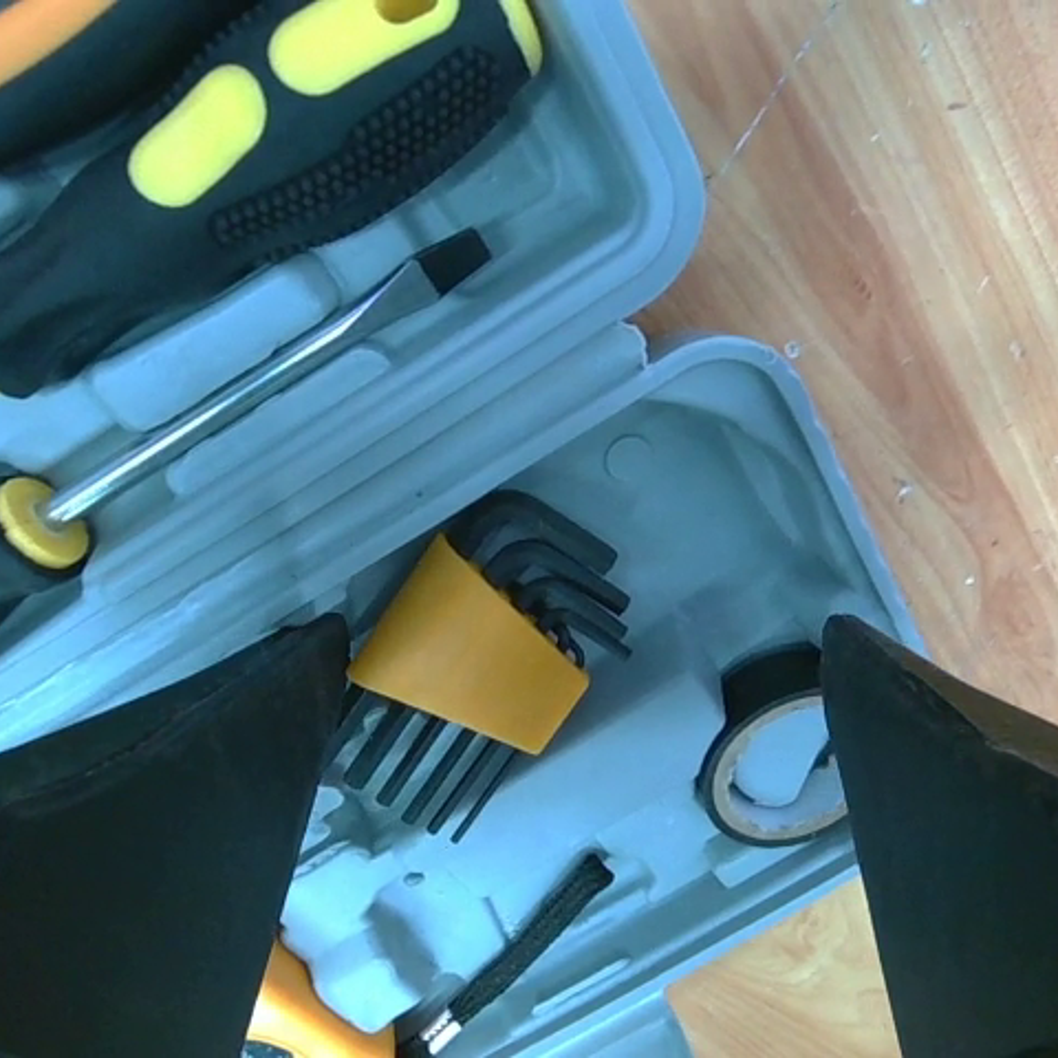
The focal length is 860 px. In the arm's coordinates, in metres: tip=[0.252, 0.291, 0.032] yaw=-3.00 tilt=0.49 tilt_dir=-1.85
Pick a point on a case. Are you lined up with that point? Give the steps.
Case: at (684, 450)
Spot straight below the gripper: (579, 632)
Gap right in the picture ~ 0.020 m
Gap up in the picture ~ 0.029 m
Picture right, in the arm's axes = (cos(yaw), sin(yaw)) = (cos(-3.00), sin(-3.00)) = (-0.990, -0.141)
Picture up, in the arm's axes = (-sin(yaw), cos(yaw)) = (0.141, -0.990)
Move = gap right * picture right + gap up * picture up = 0.020 * (-0.990, -0.141) + 0.029 * (0.141, -0.990) = (-0.016, -0.032) m
New position = tip + move = (0.252, 0.291) + (-0.016, -0.032) = (0.236, 0.259) m
Length of the move = sqrt((-0.016)**2 + (-0.032)**2) = 0.036 m
Lined up (within 0.02 m)? 0.036 >= 0.02, so no
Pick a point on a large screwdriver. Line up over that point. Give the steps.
Large screwdriver: at (318, 111)
Spot straight below the gripper: (579, 632)
Gap right in the picture ~ -0.032 m
Gap up in the picture ~ 0.082 m
Picture right, in the arm's axes = (cos(yaw), sin(yaw)) = (cos(-3.00), sin(-3.00)) = (-0.990, -0.141)
Picture up, in the arm's axes = (-sin(yaw), cos(yaw)) = (0.141, -0.990)
Move = gap right * picture right + gap up * picture up = -0.032 * (-0.990, -0.141) + 0.082 * (0.141, -0.990) = (0.043, -0.077) m
New position = tip + move = (0.252, 0.291) + (0.043, -0.077) = (0.295, 0.214) m
Length of the move = sqrt(0.043**2 + (-0.077)**2) = 0.088 m
Lined up before the move (within 0.02 m)? 0.088 >= 0.02, so no
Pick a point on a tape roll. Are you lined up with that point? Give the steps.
Tape roll: at (768, 783)
Spot straight below the gripper: (579, 632)
Gap right in the picture ~ 0.039 m
Gap up in the picture ~ -0.042 m
Picture right, in the arm's axes = (cos(yaw), sin(yaw)) = (cos(-3.00), sin(-3.00)) = (-0.990, -0.141)
Picture up, in the arm's axes = (-sin(yaw), cos(yaw)) = (0.141, -0.990)
Move = gap right * picture right + gap up * picture up = 0.039 * (-0.990, -0.141) + (-0.042) * (0.141, -0.990) = (-0.045, 0.036) m
New position = tip + move = (0.252, 0.291) + (-0.045, 0.036) = (0.207, 0.327) m
Length of the move = sqrt((-0.045)**2 + 0.036**2) = 0.058 m
Lined up (within 0.02 m)? 0.058 >= 0.02, so no
